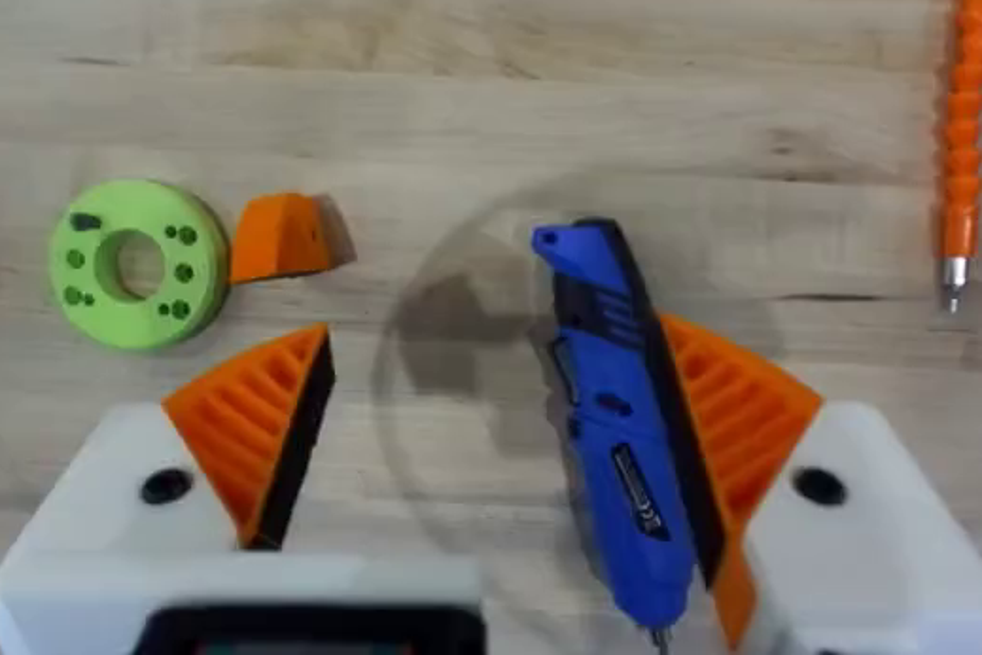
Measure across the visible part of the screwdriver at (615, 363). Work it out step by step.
Real size ~ 19.7 cm
Edges: (580, 222), (678, 617)
Size in the image = sqrt((678 - 580)**2 + (617 - 222)**2) = 407 px
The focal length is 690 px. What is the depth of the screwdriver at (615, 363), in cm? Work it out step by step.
Depth = focal length * real size / size in the image = 690 * 19.7 / 407 = 33.4 cm
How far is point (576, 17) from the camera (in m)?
0.353
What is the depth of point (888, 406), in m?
0.361
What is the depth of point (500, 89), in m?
0.358
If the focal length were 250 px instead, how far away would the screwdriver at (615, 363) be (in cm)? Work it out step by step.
Depth = focal length * real size / size in the image = 250 * 19.7 / 407 = 12.1 cm
